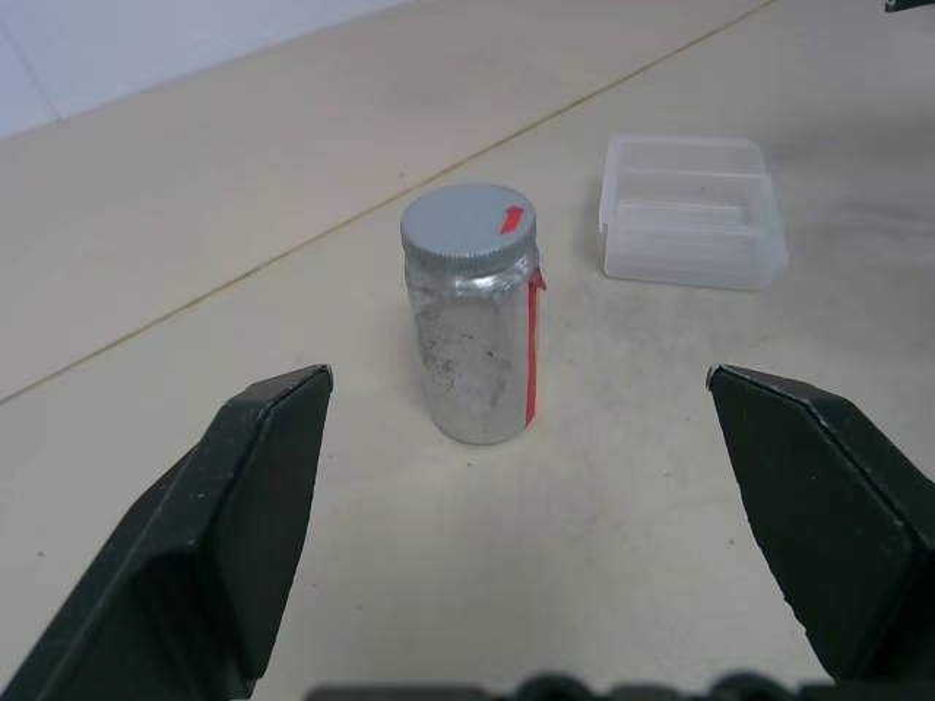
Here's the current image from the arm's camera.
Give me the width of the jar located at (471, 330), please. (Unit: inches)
Approximately 1.9 in.
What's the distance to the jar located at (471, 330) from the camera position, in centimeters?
The camera is 21.4 cm from the jar located at (471, 330).
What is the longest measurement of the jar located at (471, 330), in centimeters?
Roughly 11.2 cm.
